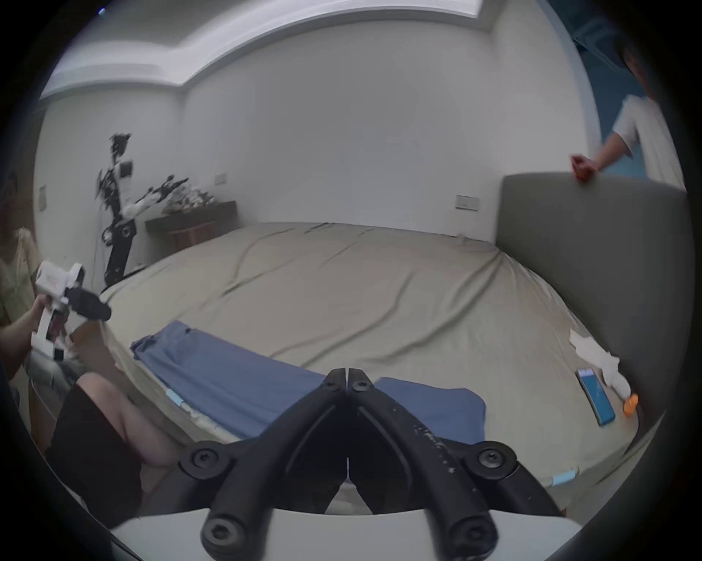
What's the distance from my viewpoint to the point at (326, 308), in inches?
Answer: 22.7
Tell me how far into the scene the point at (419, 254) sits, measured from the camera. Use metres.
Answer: 0.992
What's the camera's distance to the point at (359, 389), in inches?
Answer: 3.3
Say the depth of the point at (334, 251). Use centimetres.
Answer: 102.1
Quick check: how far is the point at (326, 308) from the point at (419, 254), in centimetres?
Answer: 61.9
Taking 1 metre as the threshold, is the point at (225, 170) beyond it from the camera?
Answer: yes
